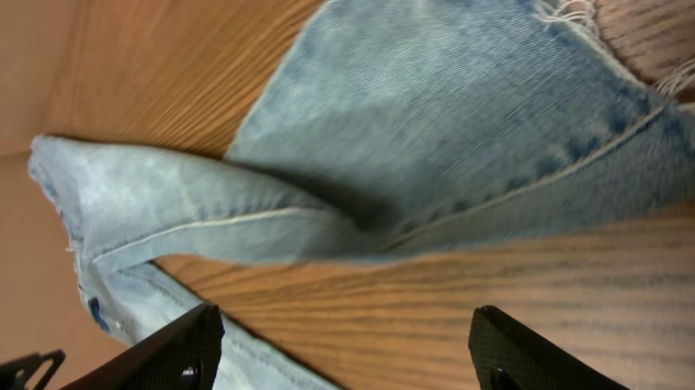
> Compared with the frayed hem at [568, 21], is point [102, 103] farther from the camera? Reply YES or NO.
YES
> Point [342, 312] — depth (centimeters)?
20.6 centimeters
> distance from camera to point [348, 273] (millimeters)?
192 millimeters
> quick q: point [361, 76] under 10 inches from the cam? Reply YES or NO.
YES
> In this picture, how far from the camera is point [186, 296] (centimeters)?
37.0 centimeters
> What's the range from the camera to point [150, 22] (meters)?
0.247 meters
